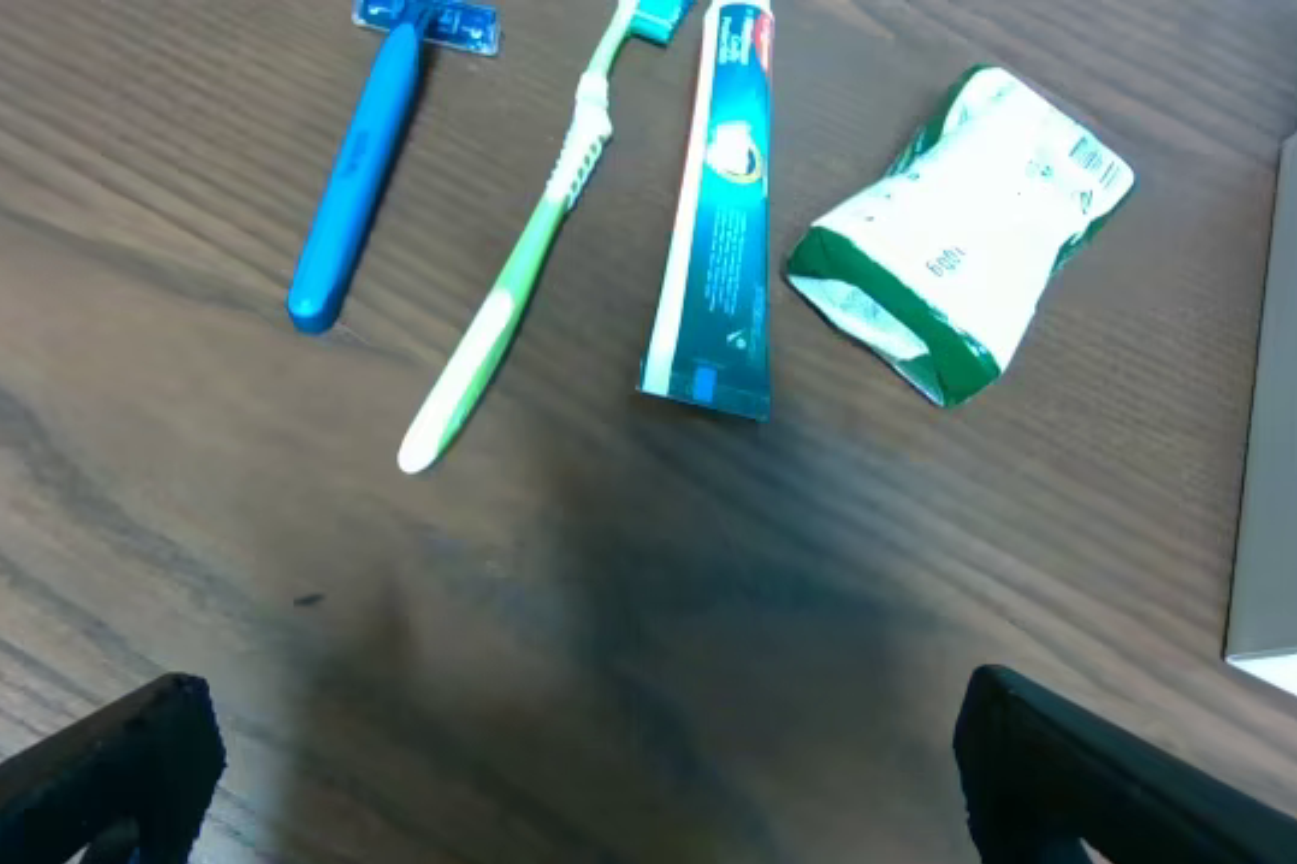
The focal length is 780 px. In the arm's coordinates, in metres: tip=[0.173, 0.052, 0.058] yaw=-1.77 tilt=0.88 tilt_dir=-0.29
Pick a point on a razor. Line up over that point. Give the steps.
Razor: at (364, 167)
Going straight down, the gripper lands at: (520, 740)
Error right in the image ~ -0.046 m
Error up in the image ~ 0.136 m
Image right, in the arm's axes = (cos(yaw), sin(yaw)) = (cos(-1.77), sin(-1.77)) = (-0.198, -0.980)
Image up, in the arm's axes = (-sin(yaw), cos(yaw)) = (0.980, -0.198)
Move = error right * image right + error up * image up = -0.046 * (-0.198, -0.980) + 0.136 * (0.980, -0.198) = (0.142, 0.018) m
New position = tip + move = (0.173, 0.052) + (0.142, 0.018) = (0.315, 0.070) m
Distance to move = sqrt(0.142**2 + 0.018**2) = 0.143 m
Lined up to begin with (within 0.02 m)? 0.143 >= 0.02, so no
